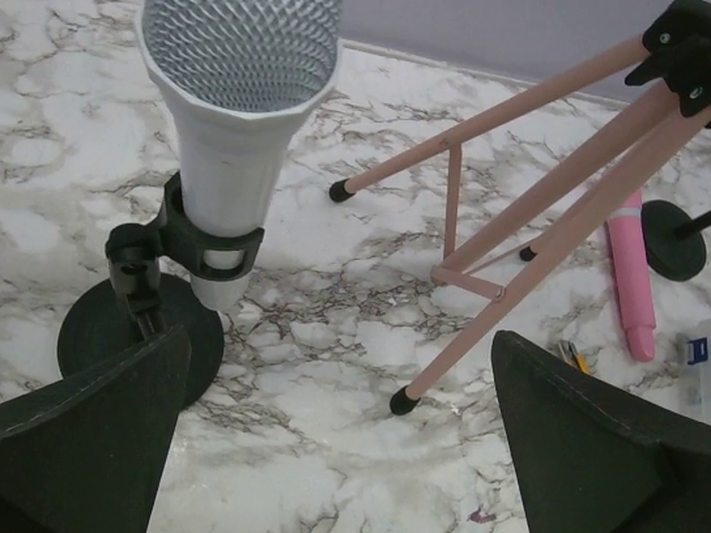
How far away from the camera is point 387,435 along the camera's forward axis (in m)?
0.42

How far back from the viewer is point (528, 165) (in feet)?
2.01

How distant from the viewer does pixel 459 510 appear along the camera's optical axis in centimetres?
41.9

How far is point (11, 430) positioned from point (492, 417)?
0.44 metres

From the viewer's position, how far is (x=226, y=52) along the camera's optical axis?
111 mm

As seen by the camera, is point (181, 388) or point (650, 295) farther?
point (650, 295)

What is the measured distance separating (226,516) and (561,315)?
379 mm

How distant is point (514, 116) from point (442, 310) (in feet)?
0.71

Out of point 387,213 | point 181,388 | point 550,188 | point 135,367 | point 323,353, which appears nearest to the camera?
point 135,367

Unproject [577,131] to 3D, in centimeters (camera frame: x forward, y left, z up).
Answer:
(67.1, -29.2, 17.8)

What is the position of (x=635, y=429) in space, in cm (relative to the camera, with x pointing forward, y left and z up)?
(7.6, -4.3, -2.5)

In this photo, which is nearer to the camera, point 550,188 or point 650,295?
point 550,188

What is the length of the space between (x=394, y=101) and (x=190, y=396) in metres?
0.38

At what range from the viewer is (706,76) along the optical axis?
0.23 meters

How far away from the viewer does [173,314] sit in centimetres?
38.6

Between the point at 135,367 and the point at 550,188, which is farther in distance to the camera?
the point at 550,188

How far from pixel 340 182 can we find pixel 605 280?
33.1 cm

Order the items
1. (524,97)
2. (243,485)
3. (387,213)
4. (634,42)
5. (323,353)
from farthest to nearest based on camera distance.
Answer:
(387,213) → (323,353) → (243,485) → (524,97) → (634,42)

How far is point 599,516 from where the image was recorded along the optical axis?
0.08 meters

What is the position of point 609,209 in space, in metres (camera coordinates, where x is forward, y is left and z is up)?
(0.274, -0.137, 0.031)

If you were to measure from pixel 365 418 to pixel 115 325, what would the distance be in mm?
207

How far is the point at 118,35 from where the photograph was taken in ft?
1.61

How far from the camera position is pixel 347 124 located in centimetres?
54.1
